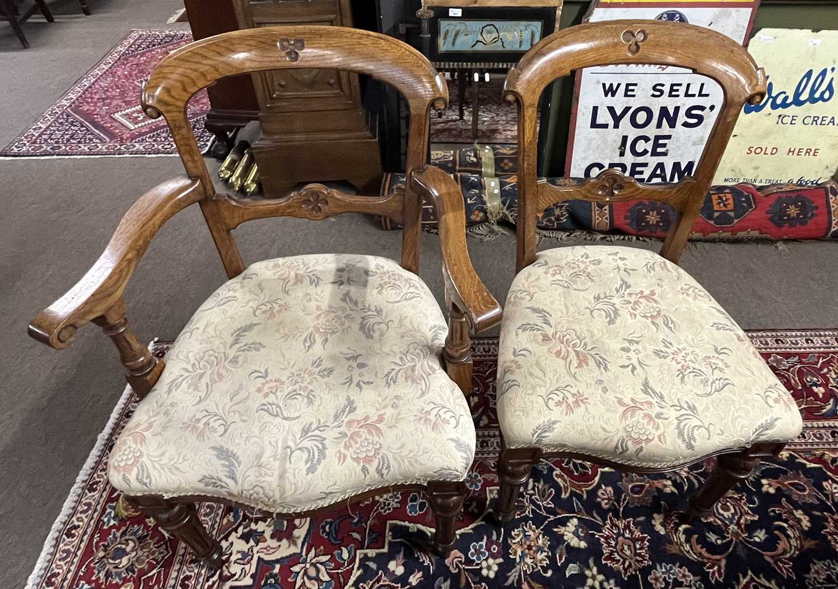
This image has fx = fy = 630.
- Does the carved mid-rail at <310, 205> or the upholstered seat cushion at <301, 390> sit farther from the camera? Format: JSON
- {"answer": "carved mid-rail"}
- what depth is the chair crest rail at <288, 55> at
Give it in millimetres. Format: JSON
- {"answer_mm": 960}
- For this image, determine the depth of the spot at pixel <428, 89>. Give it in millimetres. Format: JSON
- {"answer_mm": 956}
- Roughly how far is the carved mid-rail at <310, 205> from the upholstered seat cushion at <301, 390> in the actual scene? Give it in millimetres. Format: JSON
- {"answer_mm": 332}
- 500 mm: is the spot at pixel <570, 356> farther than that from the camera? Format: JSON
- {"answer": true}
- More than 700 mm between the camera and the spot at pixel <401, 474>? Format: JSON
- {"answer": true}
- Depth of the spot at pixel <600, 350> from the viewer? Give it in millimetres. Format: JSON
- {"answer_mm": 987}
